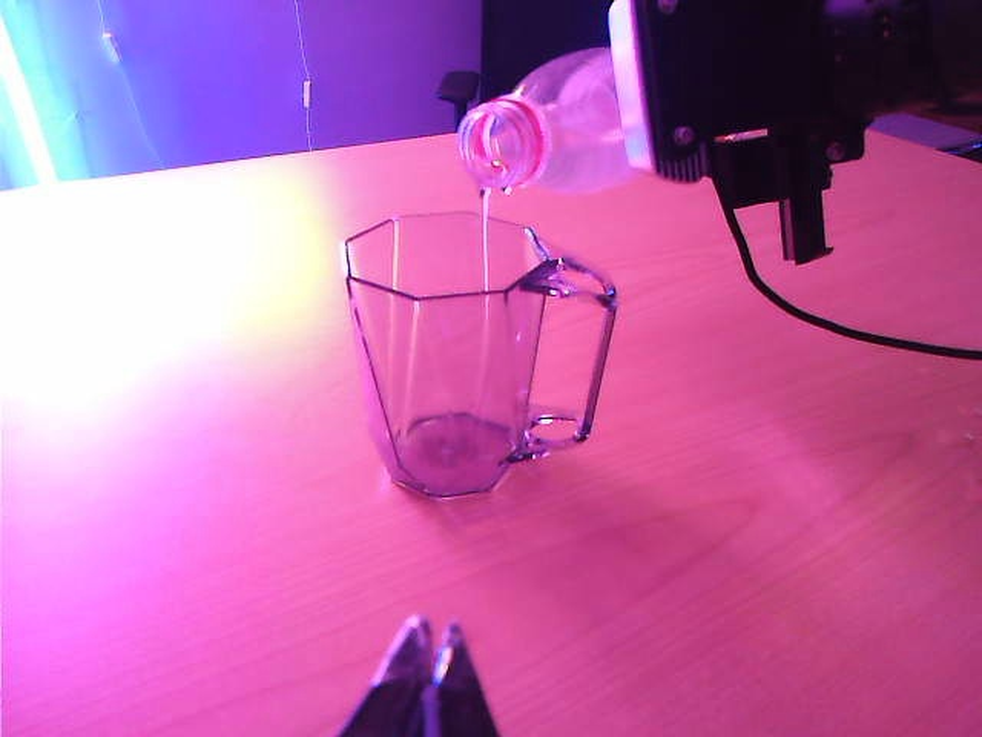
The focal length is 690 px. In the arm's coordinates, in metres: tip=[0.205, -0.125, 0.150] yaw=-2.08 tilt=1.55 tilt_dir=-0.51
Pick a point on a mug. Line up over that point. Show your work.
Mug: at (461, 369)
Going straight down, the gripper lands: below the picture
Error right in the picture ≈ -0.010 m
Error up in the picture ≈ 0.166 m
Picture right, in the arm's axes = (cos(yaw), sin(yaw)) = (cos(-2.08), sin(-2.08)) = (-0.487, -0.873)
Picture up, in the arm's axes = (-sin(yaw), cos(yaw)) = (0.873, -0.487)
Move = error right × picture right + error up × picture up = -0.010 × (-0.487, -0.873) + 0.166 × (0.873, -0.487) = (0.150, -0.072) m
New position = tip + move = (0.205, -0.125) + (0.150, -0.072) = (0.355, -0.197) m
Length of the move = √(0.150² + (-0.072)²) = 0.166 m
Lined up before the move (within 0.02 m)? 0.166 ≥ 0.02, so no
